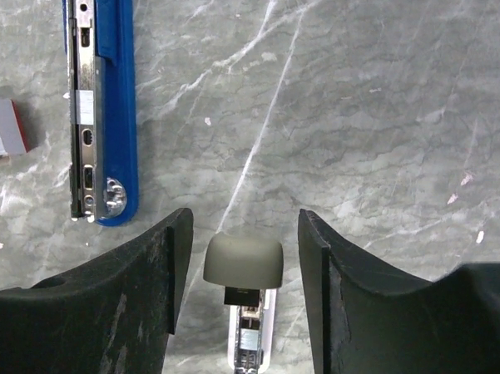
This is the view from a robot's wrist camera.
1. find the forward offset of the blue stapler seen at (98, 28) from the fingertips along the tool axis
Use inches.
4
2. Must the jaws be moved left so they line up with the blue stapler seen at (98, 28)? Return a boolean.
true
